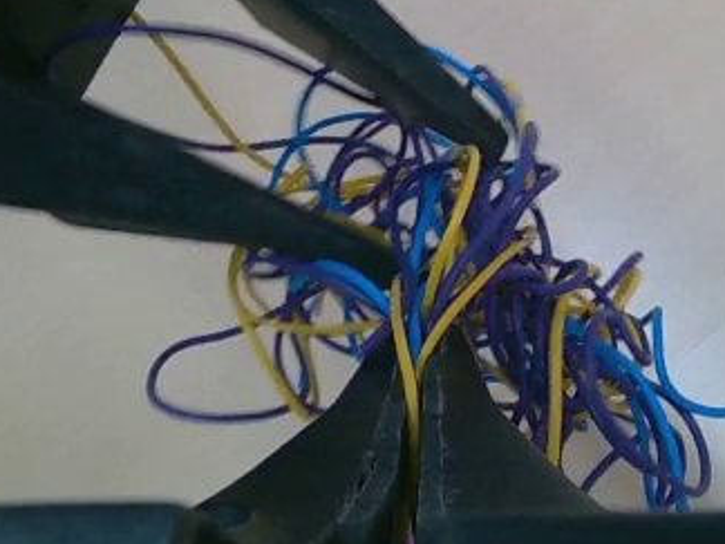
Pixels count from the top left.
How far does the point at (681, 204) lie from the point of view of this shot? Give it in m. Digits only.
0.278
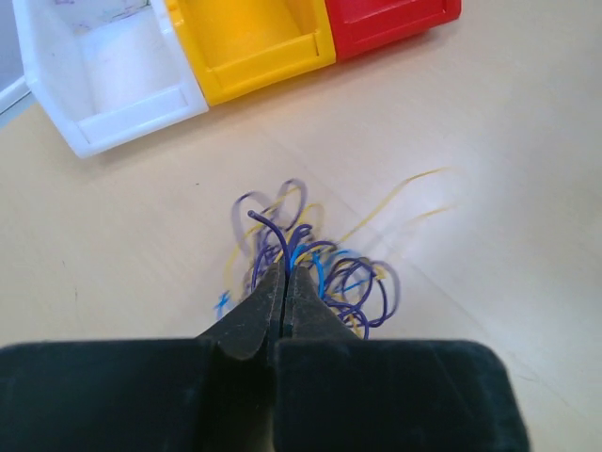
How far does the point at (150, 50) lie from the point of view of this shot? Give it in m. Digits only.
0.374
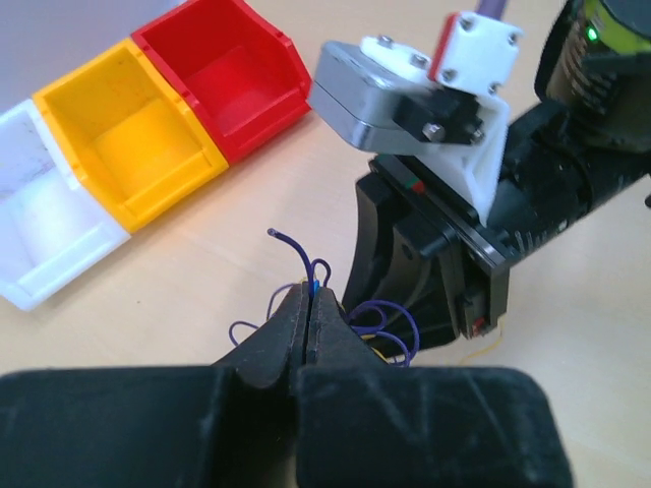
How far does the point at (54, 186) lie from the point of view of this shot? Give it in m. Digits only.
0.457
